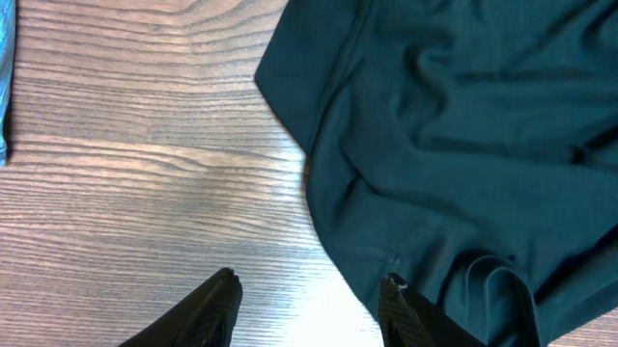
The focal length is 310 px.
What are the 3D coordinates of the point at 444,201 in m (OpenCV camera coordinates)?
(0.107, 0.022, 0.250)

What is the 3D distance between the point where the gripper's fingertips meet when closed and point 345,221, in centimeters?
15.0

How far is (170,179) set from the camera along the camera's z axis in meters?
0.234

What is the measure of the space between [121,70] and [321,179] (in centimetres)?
16.7

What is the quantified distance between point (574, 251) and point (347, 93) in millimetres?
232

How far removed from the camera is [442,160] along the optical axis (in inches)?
9.77

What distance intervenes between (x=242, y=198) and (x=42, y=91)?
0.532ft

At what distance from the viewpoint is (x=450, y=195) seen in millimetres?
250

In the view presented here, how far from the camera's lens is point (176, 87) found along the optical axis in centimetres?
23.0

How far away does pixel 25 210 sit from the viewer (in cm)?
22.7

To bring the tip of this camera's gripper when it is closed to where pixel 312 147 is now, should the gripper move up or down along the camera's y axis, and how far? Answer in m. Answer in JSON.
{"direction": "up", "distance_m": 0.054}

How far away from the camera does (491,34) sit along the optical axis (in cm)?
24.7

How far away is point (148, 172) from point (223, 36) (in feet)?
0.379

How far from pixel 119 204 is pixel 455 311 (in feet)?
0.899

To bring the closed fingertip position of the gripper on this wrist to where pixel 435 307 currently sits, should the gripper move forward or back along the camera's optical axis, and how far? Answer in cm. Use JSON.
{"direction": "back", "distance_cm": 2.5}

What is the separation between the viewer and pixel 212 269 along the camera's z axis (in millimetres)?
241

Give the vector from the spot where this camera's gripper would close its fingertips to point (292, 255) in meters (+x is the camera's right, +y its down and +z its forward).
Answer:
(-0.013, 0.030, 0.150)

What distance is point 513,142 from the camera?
25.3cm

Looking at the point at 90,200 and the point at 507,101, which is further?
the point at 507,101

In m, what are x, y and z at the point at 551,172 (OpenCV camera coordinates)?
(0.199, -0.002, 0.256)

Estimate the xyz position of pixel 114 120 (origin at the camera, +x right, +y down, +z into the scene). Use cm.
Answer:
(-14.4, -4.0, 22.8)

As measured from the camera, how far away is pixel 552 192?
0.842 feet

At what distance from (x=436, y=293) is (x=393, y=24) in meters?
0.214
